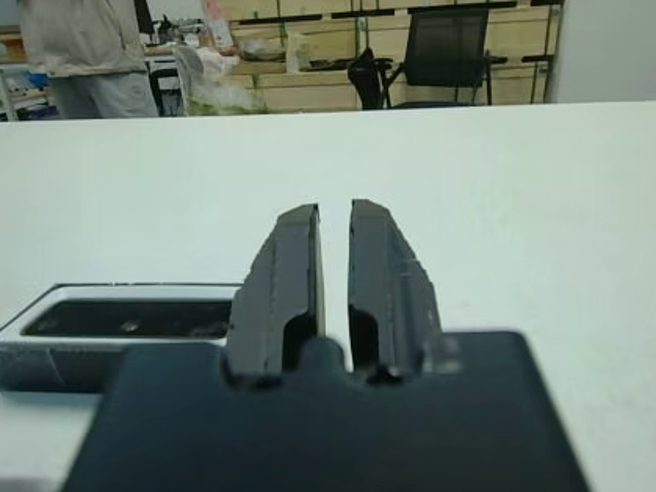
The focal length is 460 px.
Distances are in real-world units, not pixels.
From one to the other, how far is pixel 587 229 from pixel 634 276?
2.23 inches

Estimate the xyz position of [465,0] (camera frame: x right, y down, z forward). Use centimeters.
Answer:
(77.5, -138.0, 256.5)

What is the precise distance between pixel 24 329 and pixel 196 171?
0.941ft

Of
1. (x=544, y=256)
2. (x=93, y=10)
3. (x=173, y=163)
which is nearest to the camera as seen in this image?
(x=544, y=256)

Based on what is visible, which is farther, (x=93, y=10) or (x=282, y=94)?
(x=282, y=94)

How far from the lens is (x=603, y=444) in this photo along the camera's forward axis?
0.14m

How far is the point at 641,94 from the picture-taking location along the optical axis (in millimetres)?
2329

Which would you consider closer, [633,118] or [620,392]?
[620,392]

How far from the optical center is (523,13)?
8.357 ft

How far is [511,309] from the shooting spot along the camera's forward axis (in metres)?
0.21

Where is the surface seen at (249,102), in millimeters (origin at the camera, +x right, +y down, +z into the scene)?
(-455, -835, 2690)

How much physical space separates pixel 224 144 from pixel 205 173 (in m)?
0.11

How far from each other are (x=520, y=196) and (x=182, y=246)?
243mm

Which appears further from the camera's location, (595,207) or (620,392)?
(595,207)

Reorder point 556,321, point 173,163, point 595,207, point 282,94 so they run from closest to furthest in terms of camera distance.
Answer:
point 556,321 < point 595,207 < point 173,163 < point 282,94

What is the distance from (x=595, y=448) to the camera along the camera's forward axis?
0.470ft

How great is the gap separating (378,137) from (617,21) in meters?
2.43

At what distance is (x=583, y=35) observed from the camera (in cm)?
234.1

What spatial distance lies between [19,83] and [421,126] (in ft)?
13.13

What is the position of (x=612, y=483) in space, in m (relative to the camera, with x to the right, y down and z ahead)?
(0.081, 0.067, 0.132)

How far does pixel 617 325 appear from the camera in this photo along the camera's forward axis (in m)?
0.20

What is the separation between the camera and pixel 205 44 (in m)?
2.90

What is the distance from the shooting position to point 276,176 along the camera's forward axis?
41.8 cm
